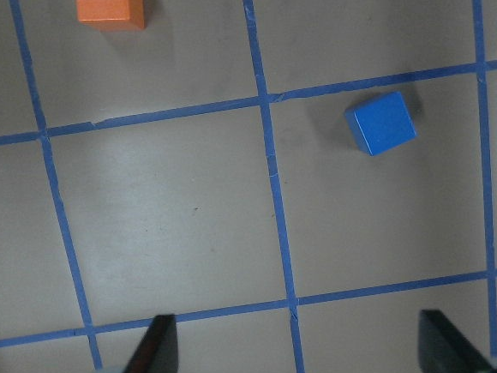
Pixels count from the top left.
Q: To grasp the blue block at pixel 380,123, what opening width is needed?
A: 5.7 cm.
